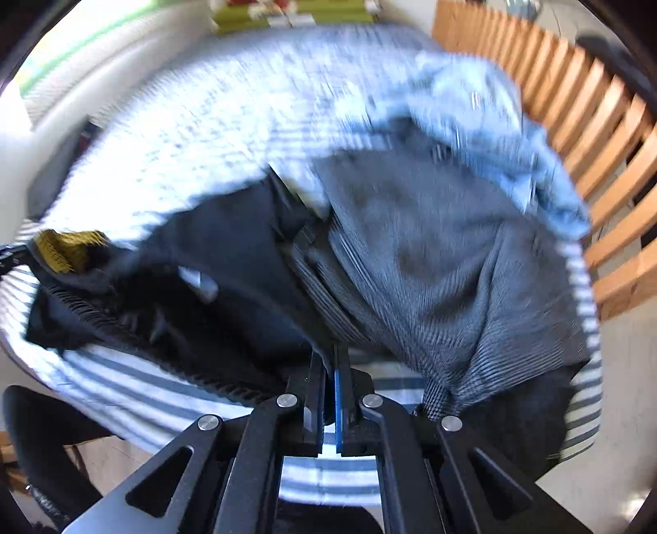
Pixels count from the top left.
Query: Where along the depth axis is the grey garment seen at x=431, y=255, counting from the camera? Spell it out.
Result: Seven inches
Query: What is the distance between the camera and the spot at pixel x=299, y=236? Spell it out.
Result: Eight inches
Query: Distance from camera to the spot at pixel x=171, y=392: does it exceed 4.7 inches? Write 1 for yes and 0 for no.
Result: 1
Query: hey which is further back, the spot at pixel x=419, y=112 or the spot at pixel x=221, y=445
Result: The spot at pixel x=419, y=112
